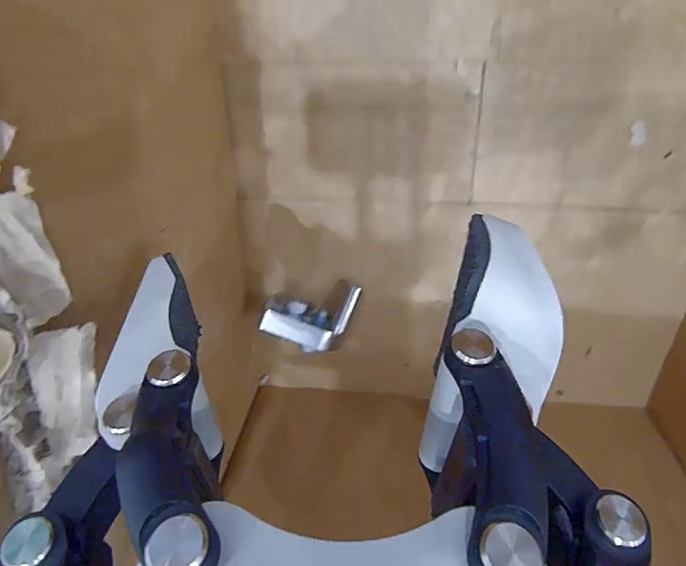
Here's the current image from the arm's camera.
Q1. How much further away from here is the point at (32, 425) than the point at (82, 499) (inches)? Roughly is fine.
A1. 1 inch

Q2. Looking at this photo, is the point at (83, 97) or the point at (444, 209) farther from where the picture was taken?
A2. the point at (444, 209)

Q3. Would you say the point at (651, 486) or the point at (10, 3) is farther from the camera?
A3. the point at (651, 486)

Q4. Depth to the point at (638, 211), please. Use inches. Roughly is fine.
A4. 8 inches

